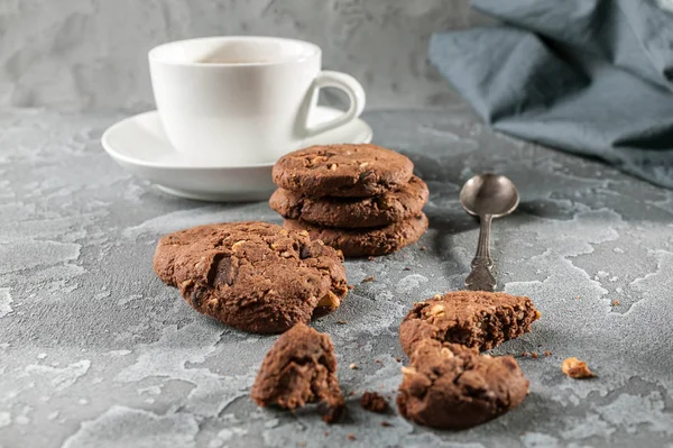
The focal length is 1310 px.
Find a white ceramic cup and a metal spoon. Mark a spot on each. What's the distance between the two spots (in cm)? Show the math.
White ceramic cup: pixel (243, 97), depth ≈ 66.6 cm
Metal spoon: pixel (486, 208), depth ≈ 66.0 cm
Offset in the image plane ≈ 13.5 cm
Depth offset = 66.6 − 66.0 = 0.6 cm
Distance = √(offset in the image plane² + depth offset²) = √(13.5² + 0.6²) = 13.5 cm
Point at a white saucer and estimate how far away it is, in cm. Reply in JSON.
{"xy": [205, 181], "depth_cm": 65.9}
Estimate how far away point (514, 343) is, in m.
0.542
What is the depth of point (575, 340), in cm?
54.4
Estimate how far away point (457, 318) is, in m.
0.534
